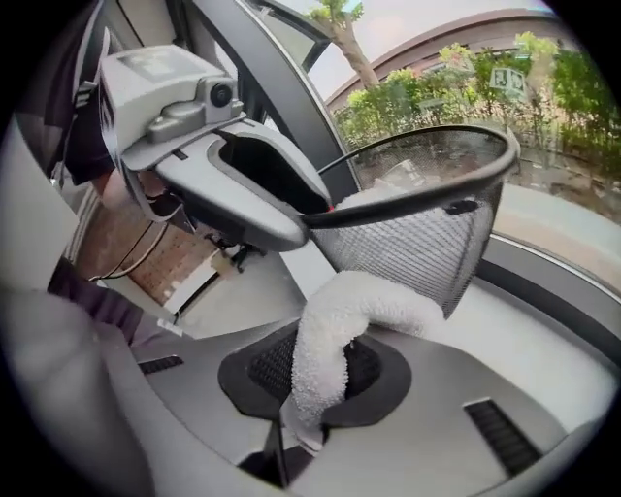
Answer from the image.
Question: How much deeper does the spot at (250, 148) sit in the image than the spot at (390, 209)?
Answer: Behind the spot at (390, 209), at a greater camera distance, sits the spot at (250, 148), by 2 cm.

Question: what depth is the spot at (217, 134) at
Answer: The spot at (217, 134) sits 9 cm from the camera.

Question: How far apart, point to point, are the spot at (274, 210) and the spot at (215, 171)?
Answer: The spot at (215, 171) lies at a distance from the spot at (274, 210) of about 5 cm.

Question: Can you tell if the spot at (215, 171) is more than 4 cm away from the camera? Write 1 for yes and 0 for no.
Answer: 1

